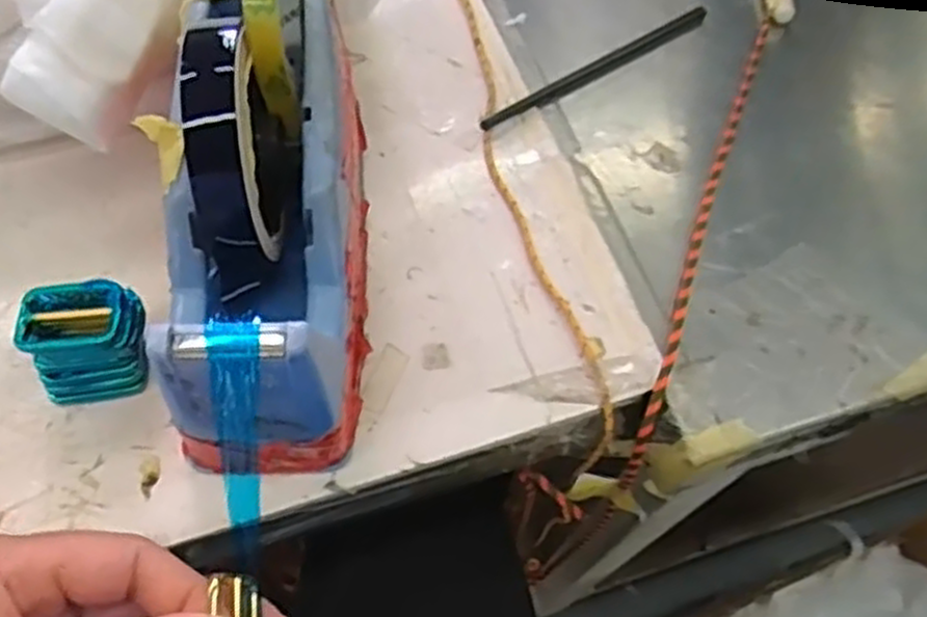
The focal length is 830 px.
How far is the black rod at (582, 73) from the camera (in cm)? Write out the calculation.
Edges: (481, 129), (706, 12)
Actual size ≈ 13.5 cm
Apparent size = √((706 − 481)² + (129 − 12)²) = 254 px
Distance from the camera = focal length × actual size / apparent size = 830 × 13.5 / 254 = 44.1 cm
